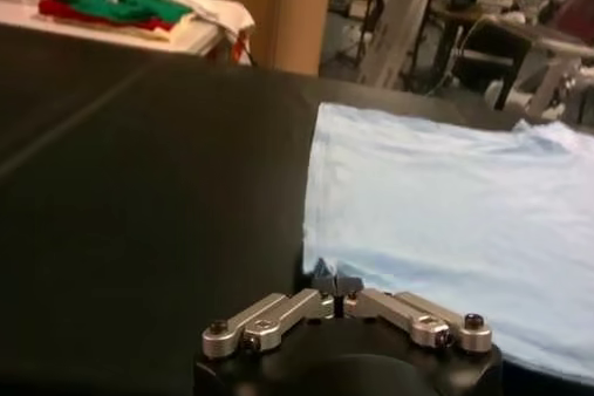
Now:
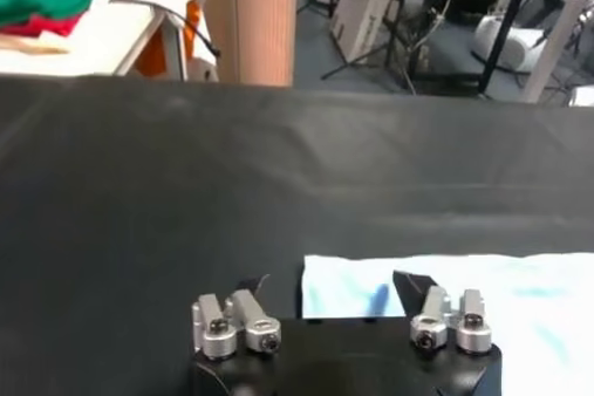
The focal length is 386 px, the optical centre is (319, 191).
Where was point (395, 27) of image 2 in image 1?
[408, 80]
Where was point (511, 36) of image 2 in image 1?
[511, 98]
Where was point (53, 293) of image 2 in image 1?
[170, 124]
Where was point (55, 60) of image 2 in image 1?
[161, 44]
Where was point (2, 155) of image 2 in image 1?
[140, 77]
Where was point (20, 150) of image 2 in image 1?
[148, 77]
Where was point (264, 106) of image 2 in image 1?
[283, 78]
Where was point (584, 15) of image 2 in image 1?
[569, 83]
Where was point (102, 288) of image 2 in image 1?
[193, 126]
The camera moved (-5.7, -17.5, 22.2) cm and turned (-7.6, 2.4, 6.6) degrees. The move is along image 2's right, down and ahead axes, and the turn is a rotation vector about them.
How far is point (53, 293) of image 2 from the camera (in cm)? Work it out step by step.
Same point in image 1: (170, 124)
Lens distortion: small
Corrected for the turn = (170, 124) rotated by (7.6, -2.4, -6.6) degrees = (136, 88)
Shift in y = 88 − 293 = -205 px
Pixels from centre = 88 − 191 = -103 px
Depth = (focal length × move down − pixels from centre × move ahead) ÷ shift = (386 × (-17.5) − (-103) × 22.2) ÷ (-205) = (-6755 − (-2286.6)) ÷ (-205) = -4468.4 ÷ (-205) = 21.8 cm
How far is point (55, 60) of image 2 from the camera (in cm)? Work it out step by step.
Same point in image 1: (161, 44)
Lens distortion: small
Corrected for the turn = (161, 44) rotated by (7.6, -2.4, -6.6) degrees = (111, 1)
Shift in y = 1 − 60 = -59 px
Pixels from centre = 1 − 191 = -190 px
Depth = (focal length × move down − pixels from centre × move ahead) ÷ shift = (386 × (-17.5) − (-190) × 22.2) ÷ (-59) = (-6755 − (-4218)) ÷ (-59) = -2537 ÷ (-59) = 43.0 cm
